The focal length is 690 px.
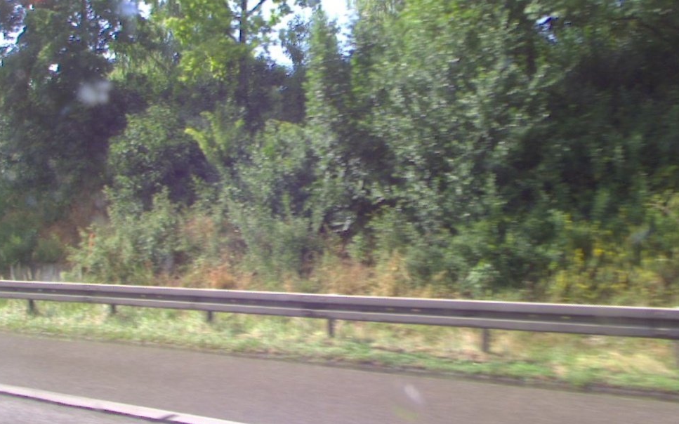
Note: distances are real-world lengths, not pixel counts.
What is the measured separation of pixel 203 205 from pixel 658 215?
29.7 feet

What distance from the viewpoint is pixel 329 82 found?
1380 centimetres

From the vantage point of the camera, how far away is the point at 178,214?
50.4ft

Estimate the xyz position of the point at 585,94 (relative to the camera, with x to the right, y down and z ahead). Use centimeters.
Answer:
(456, -211, 1364)

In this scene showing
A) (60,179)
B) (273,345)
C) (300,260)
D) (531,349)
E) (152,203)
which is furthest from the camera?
(60,179)

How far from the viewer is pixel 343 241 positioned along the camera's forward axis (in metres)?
14.0

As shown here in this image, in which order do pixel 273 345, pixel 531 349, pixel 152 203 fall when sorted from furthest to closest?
pixel 152 203
pixel 531 349
pixel 273 345

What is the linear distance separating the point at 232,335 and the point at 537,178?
5.84 metres

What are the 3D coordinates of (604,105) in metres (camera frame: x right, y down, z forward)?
(4.29, -1.67, 11.94)

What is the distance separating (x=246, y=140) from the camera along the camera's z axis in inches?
653

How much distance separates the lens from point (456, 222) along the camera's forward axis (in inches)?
478

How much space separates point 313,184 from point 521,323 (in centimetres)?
736

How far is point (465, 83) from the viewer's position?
40.8ft

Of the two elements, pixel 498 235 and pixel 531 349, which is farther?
pixel 498 235

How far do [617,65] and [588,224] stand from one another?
4.33 meters

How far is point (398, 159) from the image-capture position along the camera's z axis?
13.1 metres

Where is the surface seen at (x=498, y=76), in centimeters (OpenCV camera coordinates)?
(255, -213, 1171)

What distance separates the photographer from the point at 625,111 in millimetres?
11902

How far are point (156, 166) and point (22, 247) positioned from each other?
4023 millimetres

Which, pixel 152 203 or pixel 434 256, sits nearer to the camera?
pixel 434 256

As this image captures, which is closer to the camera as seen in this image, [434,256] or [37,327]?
[37,327]

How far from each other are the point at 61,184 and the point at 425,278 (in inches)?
480

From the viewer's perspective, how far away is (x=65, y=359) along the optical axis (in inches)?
324
